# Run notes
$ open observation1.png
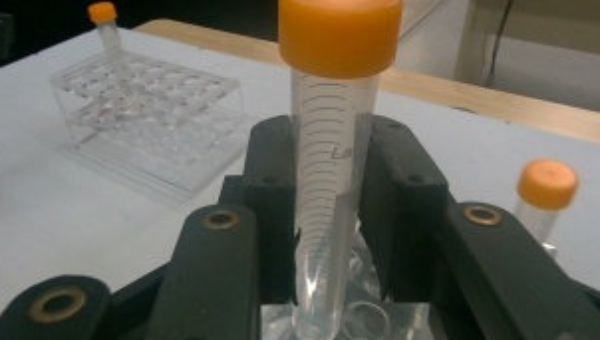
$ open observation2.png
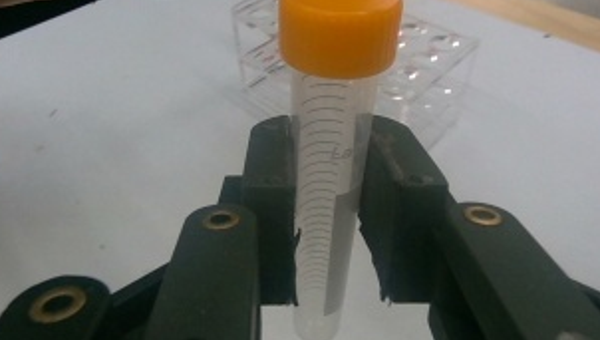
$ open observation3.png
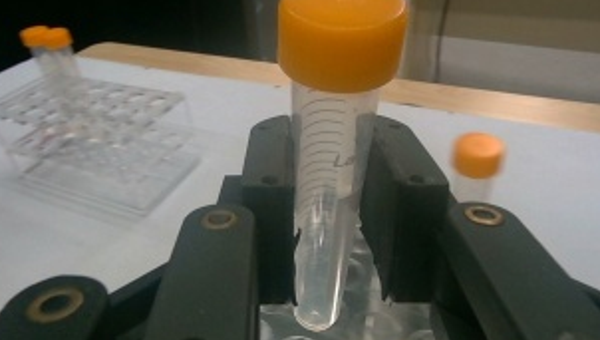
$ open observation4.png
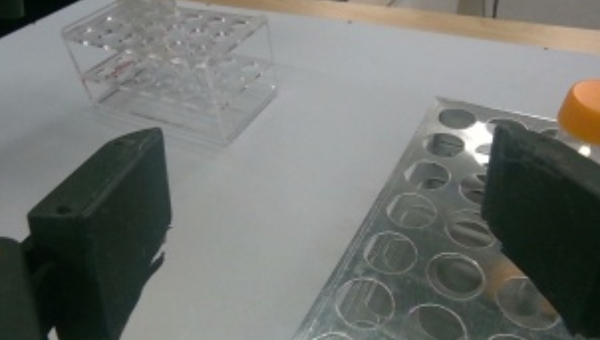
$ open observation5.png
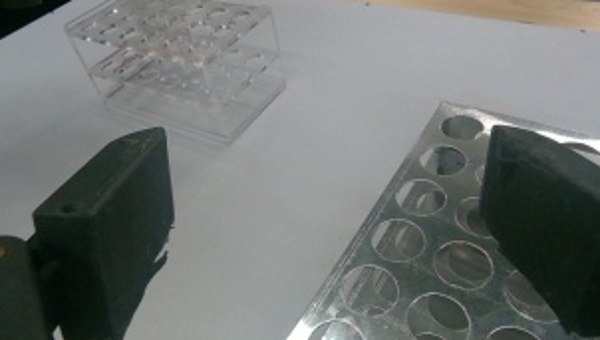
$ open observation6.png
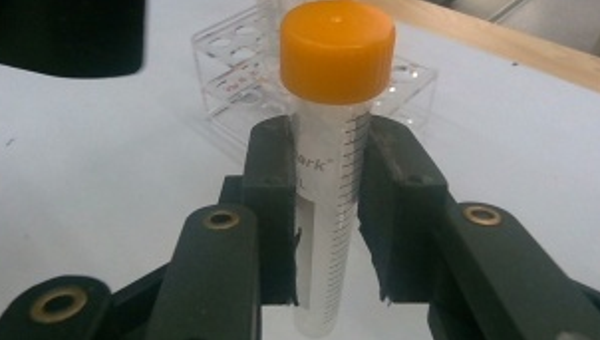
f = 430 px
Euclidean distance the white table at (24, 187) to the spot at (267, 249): 30 cm
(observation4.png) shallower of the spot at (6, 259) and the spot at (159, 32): The spot at (6, 259)
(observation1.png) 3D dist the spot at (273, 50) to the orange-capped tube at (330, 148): 57 cm
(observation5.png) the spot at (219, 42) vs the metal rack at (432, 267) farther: The spot at (219, 42)
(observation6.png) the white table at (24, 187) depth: 30 cm
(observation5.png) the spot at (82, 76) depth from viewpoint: 43 cm
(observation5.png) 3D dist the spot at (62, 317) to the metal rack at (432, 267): 12 cm
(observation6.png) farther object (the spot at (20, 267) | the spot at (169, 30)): The spot at (169, 30)
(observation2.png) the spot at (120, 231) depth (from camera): 27 cm
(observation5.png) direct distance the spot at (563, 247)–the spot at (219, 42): 26 cm
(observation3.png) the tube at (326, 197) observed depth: 9 cm
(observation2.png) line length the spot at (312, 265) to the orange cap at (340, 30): 6 cm
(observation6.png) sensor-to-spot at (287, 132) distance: 9 cm
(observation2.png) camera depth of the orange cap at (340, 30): 6 cm
